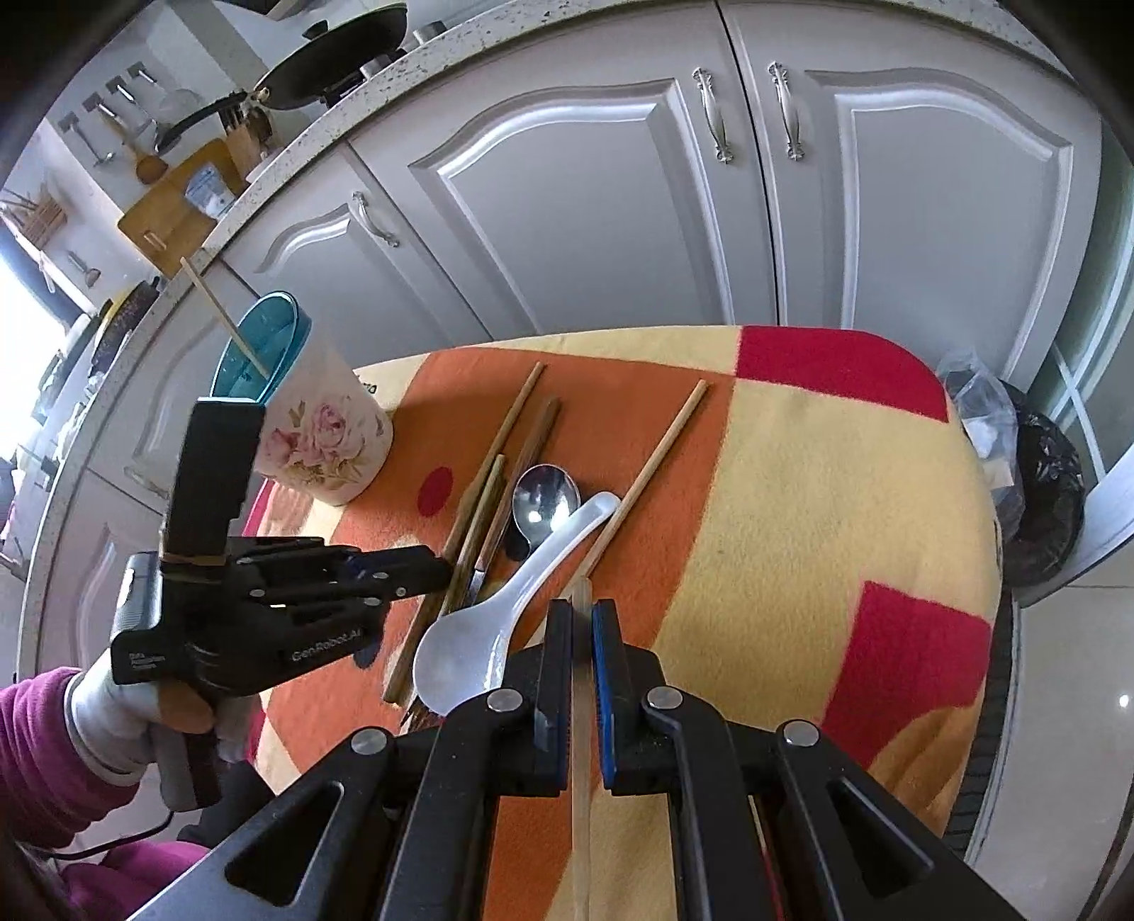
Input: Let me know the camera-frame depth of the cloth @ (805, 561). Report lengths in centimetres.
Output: 17.4 centimetres
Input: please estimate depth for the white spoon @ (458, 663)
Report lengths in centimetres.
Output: 20.4 centimetres
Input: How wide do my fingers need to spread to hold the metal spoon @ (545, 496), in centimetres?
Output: 3.7 centimetres
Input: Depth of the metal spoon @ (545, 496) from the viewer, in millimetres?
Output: 217 millimetres
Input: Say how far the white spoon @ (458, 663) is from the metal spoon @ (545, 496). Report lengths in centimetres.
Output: 9.5 centimetres
